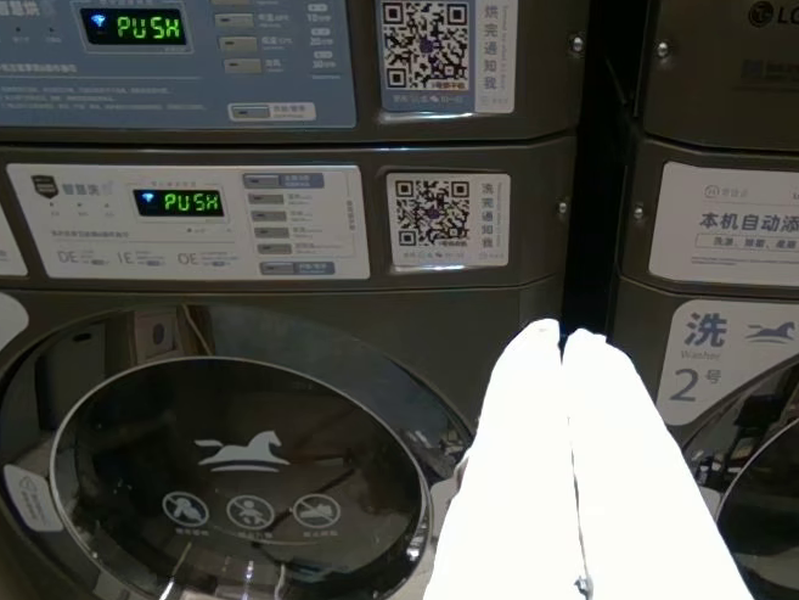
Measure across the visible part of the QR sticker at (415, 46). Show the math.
Physical size ≈ 6.1 cm
Opposite edges: (383, 46), (470, 46)
Size in the image = 470 - 383 = 87 px
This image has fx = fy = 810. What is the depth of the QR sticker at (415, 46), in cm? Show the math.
Depth = focal length · physical size / size in the image = 810 · 6.1 / 87 = 56.8 cm
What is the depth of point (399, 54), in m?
0.576
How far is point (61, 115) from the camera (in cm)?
60.0
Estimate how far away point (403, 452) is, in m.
0.849
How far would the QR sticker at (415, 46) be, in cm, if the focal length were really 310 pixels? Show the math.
Depth = focal length · physical size / size in the image = 310 · 6.1 / 87 = 21.7 cm
